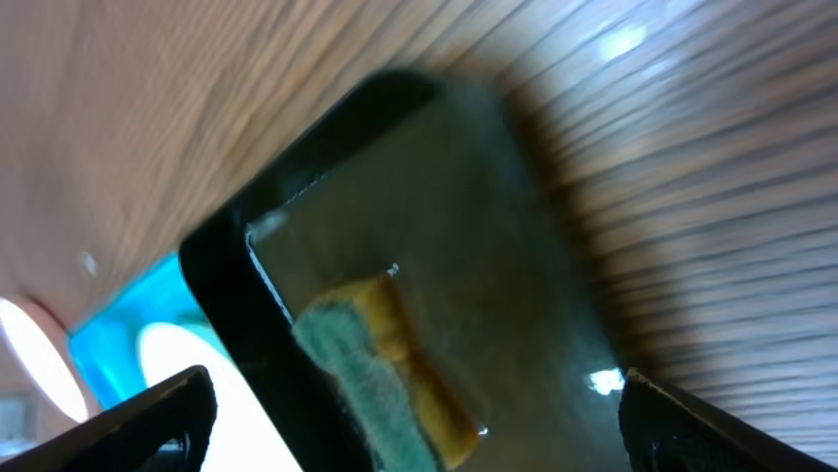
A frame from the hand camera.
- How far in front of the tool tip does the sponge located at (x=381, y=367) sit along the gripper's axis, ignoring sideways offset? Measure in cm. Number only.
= 7.7
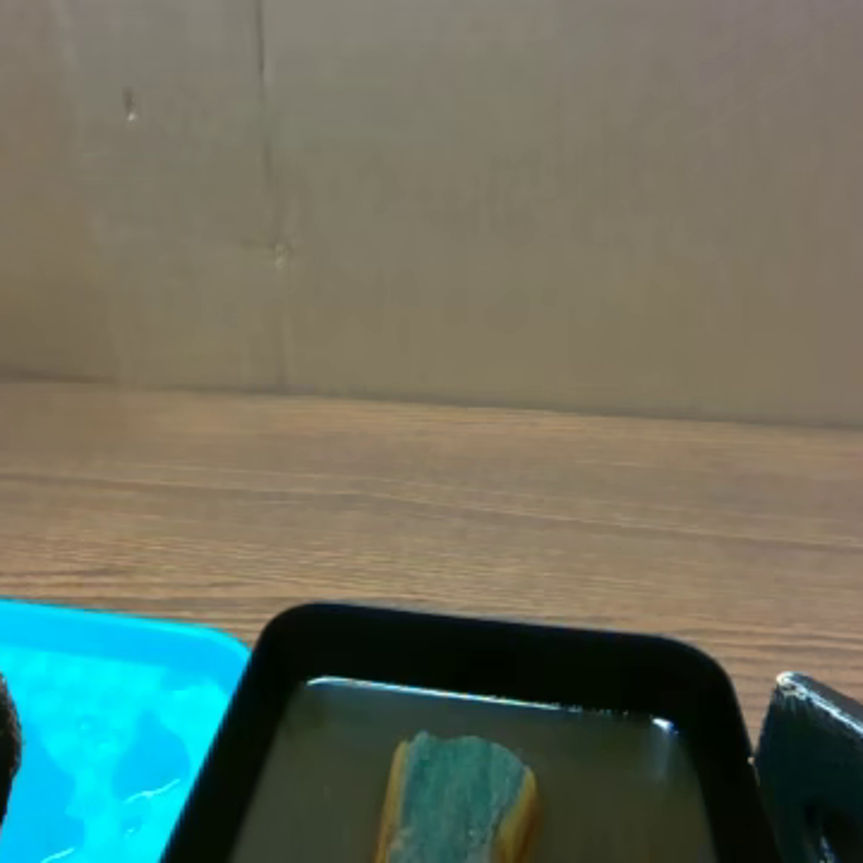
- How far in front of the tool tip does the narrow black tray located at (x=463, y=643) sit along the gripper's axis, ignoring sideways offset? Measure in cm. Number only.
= 19.3
